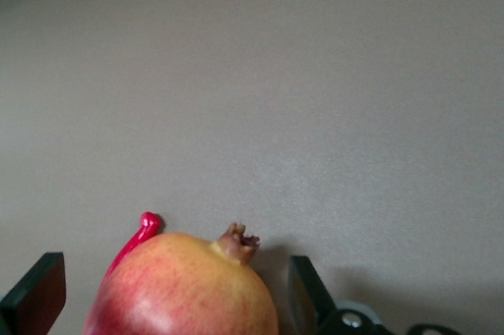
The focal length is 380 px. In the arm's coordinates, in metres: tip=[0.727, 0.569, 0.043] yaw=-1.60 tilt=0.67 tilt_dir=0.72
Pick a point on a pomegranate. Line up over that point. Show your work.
Pomegranate: at (183, 306)
Going straight down, the gripper lands at: (180, 263)
Error right in the image ≈ 0.014 m
Error up in the image ≈ -0.015 m
Image right, in the arm's axes = (cos(yaw), sin(yaw)) = (cos(-1.60), sin(-1.60)) = (-0.029, -1.000)
Image up, in the arm's axes = (-sin(yaw), cos(yaw)) = (1.000, -0.029)
Move = error right · image right + error up · image up = 0.014 · (-0.029, -1.000) + (-0.015) · (1.000, -0.029) = (-0.015, -0.014) m
Target = tip + move = (0.727, 0.569) + (-0.015, -0.014) = (0.712, 0.555) m
Length of the move = √((-0.015)² + (-0.014)²) = 0.021 m
Lined up to begin with (within 0.02 m)? 0.021 ≥ 0.02, so no
